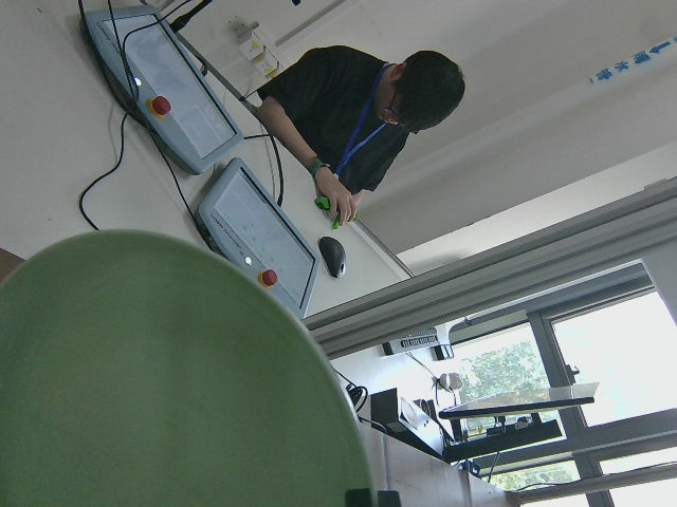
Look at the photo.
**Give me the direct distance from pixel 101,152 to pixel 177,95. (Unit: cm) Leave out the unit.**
22.4

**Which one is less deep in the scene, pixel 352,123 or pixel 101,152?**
pixel 101,152

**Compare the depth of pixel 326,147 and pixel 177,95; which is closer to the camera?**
pixel 177,95

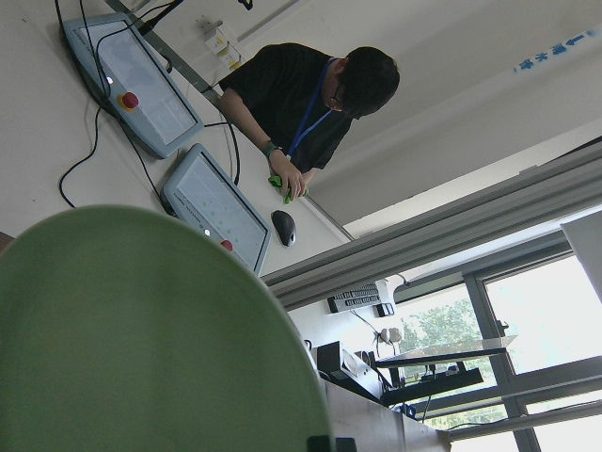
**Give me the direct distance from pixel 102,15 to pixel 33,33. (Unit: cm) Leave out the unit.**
16.8

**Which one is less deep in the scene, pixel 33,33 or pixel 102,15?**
pixel 33,33

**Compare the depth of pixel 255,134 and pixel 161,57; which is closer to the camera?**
pixel 161,57

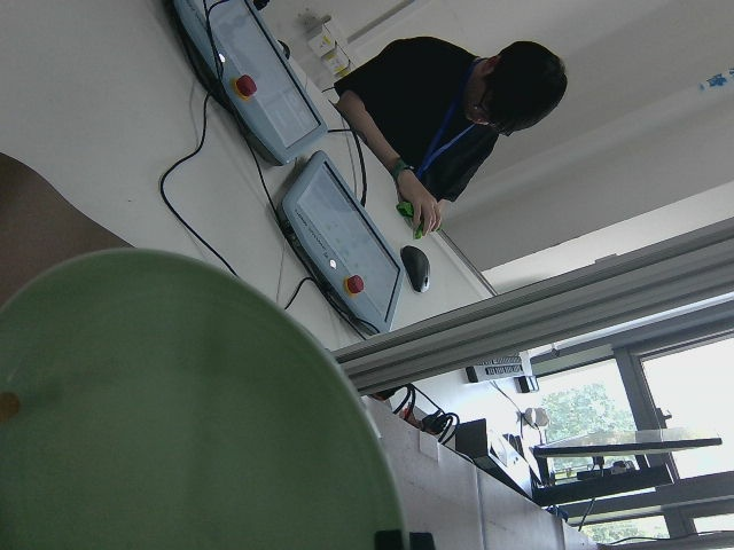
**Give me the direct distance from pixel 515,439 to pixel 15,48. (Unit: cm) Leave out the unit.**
117.9

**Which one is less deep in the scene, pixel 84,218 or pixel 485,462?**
pixel 84,218

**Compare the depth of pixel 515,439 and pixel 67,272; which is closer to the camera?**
pixel 67,272

